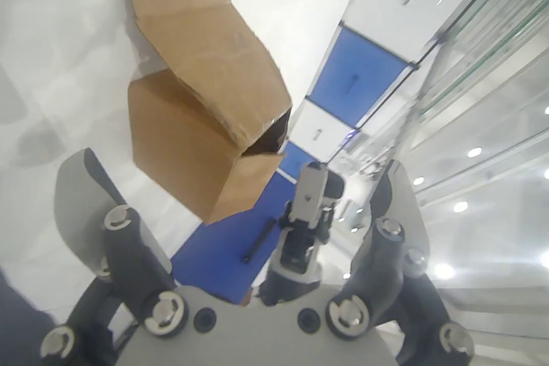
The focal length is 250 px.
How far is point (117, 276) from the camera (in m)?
0.070
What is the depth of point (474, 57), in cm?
475.4
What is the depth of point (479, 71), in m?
4.774
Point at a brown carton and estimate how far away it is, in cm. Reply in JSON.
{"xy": [209, 119], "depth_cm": 14.2}
